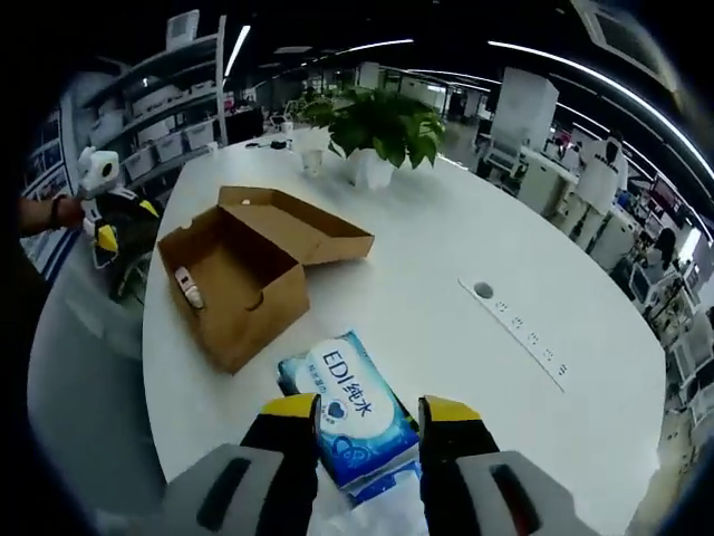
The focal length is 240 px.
Q1. The open box seen at (240,274) vs the surface at (524,214): is the first one nearer the camera?
A1. Yes.

Q2. What distance is the surface at (347,98) from the camera at? Use mm. A rough figure will do. Digits only.
A2. 408

Q3. The surface at (213,133) is how far from the camera? Use mm. A rough figure will do. Digits only.
A3. 1452

Q4. So how far away from us is the surface at (387,444) in this picture? Use mm. A rough figure will do. Digits only.
A4. 182

Q5. distance the surface at (387,444) and the open box seen at (240,274)
Use mm. A rough figure will do. Digits only.
A5. 359

Q6. Say which is nearer to the lens: the surface at (568,312) or the surface at (257,153).
A6. surface at (568,312)

Q7. Estimate the distance between the camera and the surface at (551,304). Use mm. A rough figure will do. Digits only.
A7. 392

